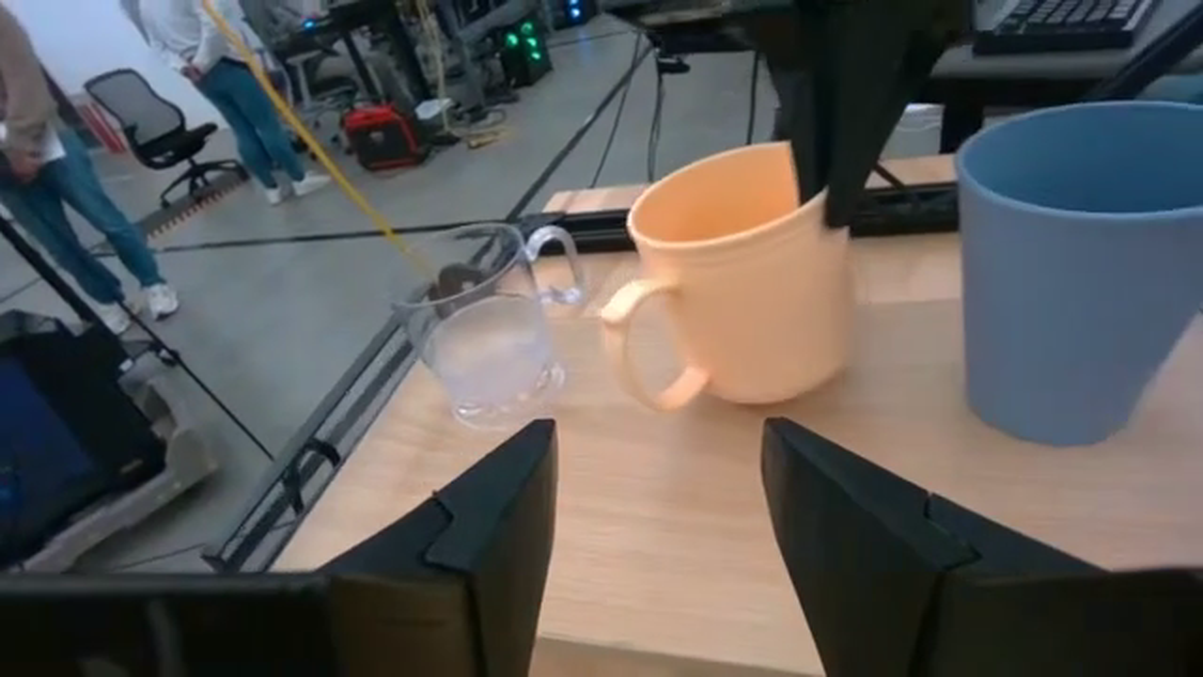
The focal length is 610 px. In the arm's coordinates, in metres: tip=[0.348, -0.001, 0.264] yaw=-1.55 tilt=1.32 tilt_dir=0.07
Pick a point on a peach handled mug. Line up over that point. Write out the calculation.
Peach handled mug: pixel (741, 252)
Going straight down, the gripper lands: below the picture
Offset right in the picture ~ 0.032 m
Offset up in the picture ~ 0.110 m
Picture right, in the arm's axes = (cos(yaw), sin(yaw)) = (cos(-1.55), sin(-1.55)) = (0.021, -1.000)
Picture up, in the arm's axes = (-sin(yaw), cos(yaw)) = (1.000, 0.021)
Move = offset right * picture right + offset up * picture up = 0.032 * (0.021, -1.000) + 0.110 * (1.000, 0.021) = (0.111, -0.030) m
New position = tip + move = (0.348, -0.001) + (0.111, -0.030) = (0.459, -0.031) m
Distance to move = sqrt(0.111**2 + (-0.030)**2) = 0.115 m
Already lined up (within 0.02 m)? 0.115 >= 0.02, so no
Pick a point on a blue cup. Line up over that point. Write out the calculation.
Blue cup: pixel (1079, 175)
Going straight down, the gripper lands: below the picture
Offset right in the picture ~ 0.162 m
Offset up in the picture ~ 0.139 m
Picture right, in the arm's axes = (cos(yaw), sin(yaw)) = (cos(-1.55), sin(-1.55)) = (0.021, -1.000)
Picture up, in the arm's axes = (-sin(yaw), cos(yaw)) = (1.000, 0.021)
Move = offset right * picture right + offset up * picture up = 0.162 * (0.021, -1.000) + 0.139 * (1.000, 0.021) = (0.142, -0.159) m
New position = tip + move = (0.348, -0.001) + (0.142, -0.159) = (0.490, -0.160) m
Distance to move = sqrt(0.142**2 + (-0.159)**2) = 0.213 m
Already lined up (within 0.02 m)? 0.213 >= 0.02, so no
